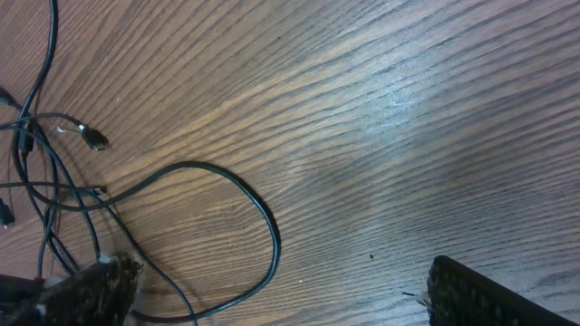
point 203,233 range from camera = 25 cm
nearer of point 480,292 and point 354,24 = point 480,292
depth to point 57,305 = 6 cm
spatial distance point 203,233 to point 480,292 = 21 cm
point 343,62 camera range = 18 cm
